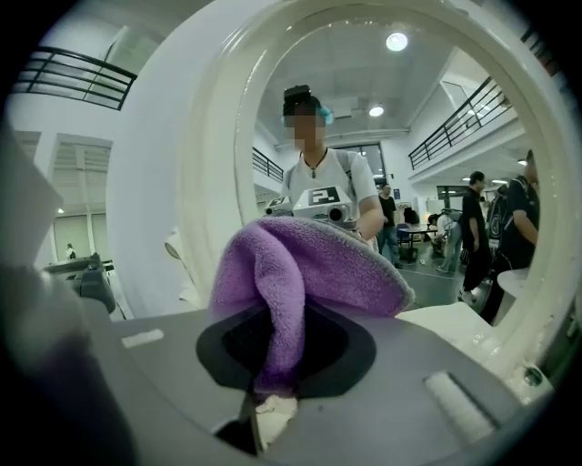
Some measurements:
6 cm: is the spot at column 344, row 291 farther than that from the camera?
yes

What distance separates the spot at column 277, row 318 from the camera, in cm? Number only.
7.7

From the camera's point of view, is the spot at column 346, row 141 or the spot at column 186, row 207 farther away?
spot at column 346, row 141

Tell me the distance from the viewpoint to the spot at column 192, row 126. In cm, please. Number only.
10.0

